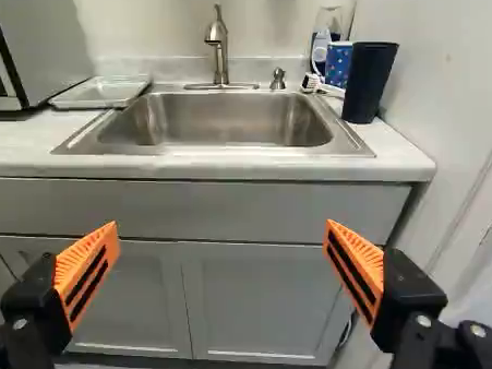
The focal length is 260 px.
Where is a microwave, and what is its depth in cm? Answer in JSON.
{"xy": [39, 27], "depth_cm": 68.8}
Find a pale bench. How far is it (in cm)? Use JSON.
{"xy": [404, 152], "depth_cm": 48.3}
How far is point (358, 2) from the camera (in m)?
0.80
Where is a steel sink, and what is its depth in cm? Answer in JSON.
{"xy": [220, 121], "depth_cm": 91.2}
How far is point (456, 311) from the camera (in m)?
0.40
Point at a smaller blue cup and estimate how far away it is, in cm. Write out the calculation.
Position in the image: (339, 62)
Opposite edges: (335, 85), (341, 41)
Span in pixels = √((341 − 335)² + (85 − 41)²) = 44 px
Physical span ≈ 12.6 cm
Depth = focal length × physical span / span in pixels = 260 × 12.6 / 44 = 74.5 cm
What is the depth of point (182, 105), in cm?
89.8
